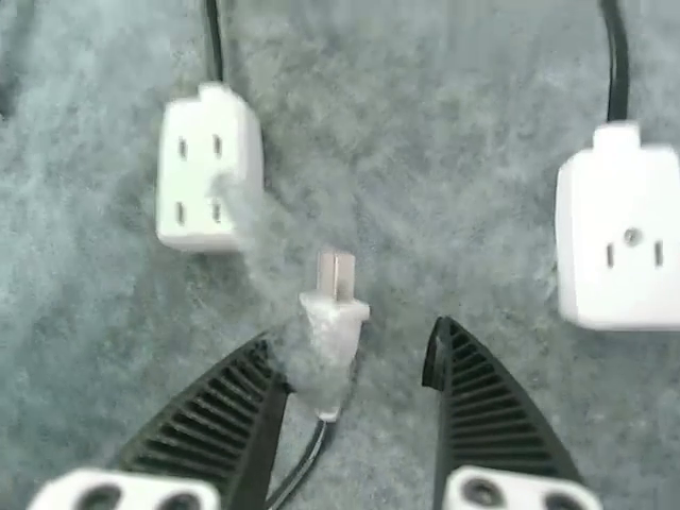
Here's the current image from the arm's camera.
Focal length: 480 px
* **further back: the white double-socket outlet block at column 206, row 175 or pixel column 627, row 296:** the white double-socket outlet block at column 206, row 175
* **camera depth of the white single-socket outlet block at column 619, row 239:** 12.6 centimetres
